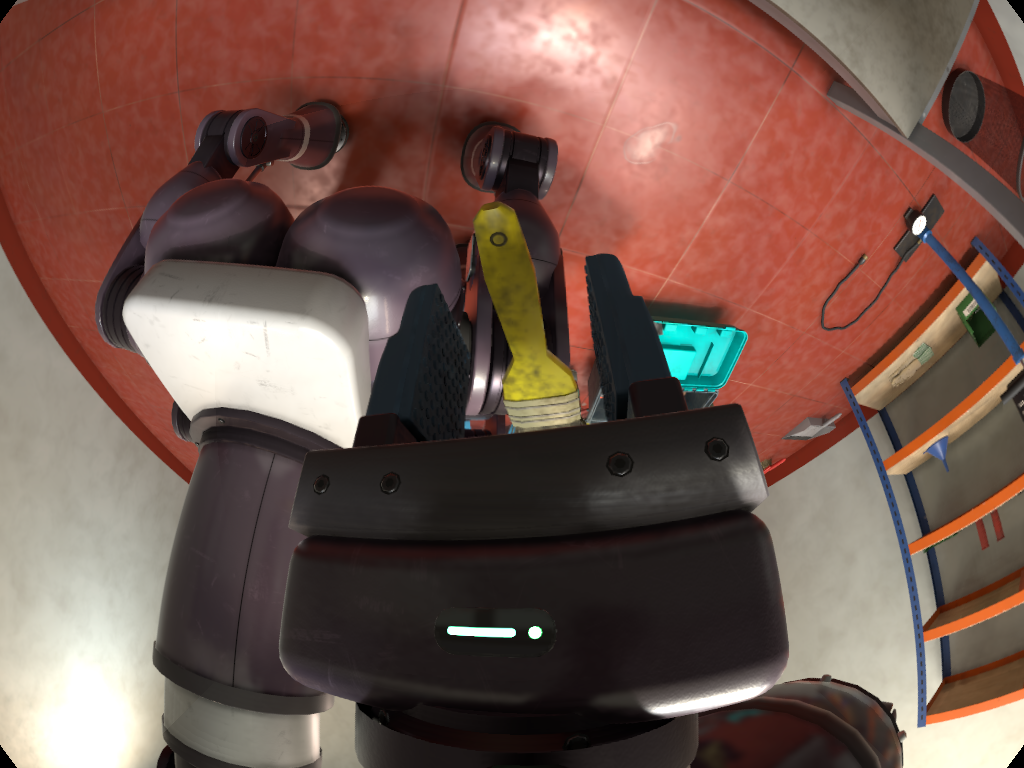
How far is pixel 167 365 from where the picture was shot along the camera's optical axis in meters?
0.194

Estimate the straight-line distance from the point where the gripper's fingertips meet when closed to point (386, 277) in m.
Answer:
0.129

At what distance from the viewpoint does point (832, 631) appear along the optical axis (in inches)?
44.49

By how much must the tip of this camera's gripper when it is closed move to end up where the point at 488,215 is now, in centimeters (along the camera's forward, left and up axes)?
(-0.9, 1.1, 3.2)

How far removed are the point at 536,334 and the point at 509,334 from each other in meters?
0.012

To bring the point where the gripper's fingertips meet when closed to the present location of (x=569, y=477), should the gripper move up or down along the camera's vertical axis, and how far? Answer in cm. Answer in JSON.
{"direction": "down", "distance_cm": 4.1}

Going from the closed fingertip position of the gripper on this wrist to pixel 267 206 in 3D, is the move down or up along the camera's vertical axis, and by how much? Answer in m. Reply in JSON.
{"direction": "up", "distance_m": 0.114}

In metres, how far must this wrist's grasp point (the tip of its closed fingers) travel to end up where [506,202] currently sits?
0.254

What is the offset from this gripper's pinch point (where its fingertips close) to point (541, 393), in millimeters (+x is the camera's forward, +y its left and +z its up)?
(67, -12, -30)

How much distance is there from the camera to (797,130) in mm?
500

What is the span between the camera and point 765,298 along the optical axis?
885mm

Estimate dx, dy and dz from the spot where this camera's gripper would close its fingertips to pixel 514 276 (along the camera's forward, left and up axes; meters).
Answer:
(0.010, 0.002, 0.015)

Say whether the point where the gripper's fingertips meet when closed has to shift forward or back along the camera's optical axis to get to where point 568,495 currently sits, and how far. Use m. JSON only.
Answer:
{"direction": "back", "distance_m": 0.068}

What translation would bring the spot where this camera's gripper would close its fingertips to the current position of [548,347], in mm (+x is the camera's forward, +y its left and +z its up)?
(183, -27, 5)

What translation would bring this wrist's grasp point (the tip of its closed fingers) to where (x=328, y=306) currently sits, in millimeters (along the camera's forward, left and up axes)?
(57, 103, 17)

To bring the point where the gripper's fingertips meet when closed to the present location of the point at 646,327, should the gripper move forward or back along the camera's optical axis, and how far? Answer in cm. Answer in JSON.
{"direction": "back", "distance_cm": 4.2}

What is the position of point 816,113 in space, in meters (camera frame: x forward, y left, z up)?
(0.455, -0.633, 0.563)

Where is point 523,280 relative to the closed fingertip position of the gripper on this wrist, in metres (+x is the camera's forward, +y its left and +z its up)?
(0.012, -0.001, 0.014)

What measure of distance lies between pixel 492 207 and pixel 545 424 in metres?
0.132

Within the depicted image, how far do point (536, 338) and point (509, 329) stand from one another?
0.51 inches
